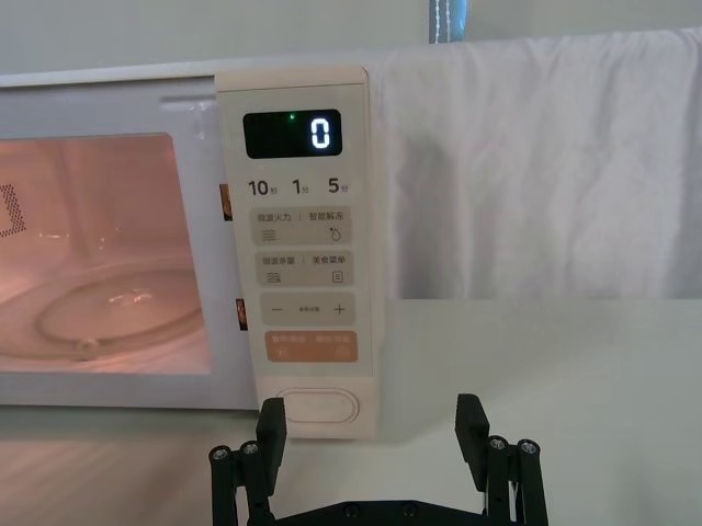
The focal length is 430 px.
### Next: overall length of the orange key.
6 centimeters.

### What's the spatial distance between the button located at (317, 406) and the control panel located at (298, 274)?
10 centimeters.

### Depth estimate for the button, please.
29 centimeters.

